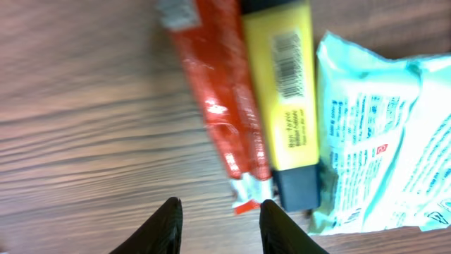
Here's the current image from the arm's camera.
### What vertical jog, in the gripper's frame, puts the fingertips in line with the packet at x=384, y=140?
0.023 m up

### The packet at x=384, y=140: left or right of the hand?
right

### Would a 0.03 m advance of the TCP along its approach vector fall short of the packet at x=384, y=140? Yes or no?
no

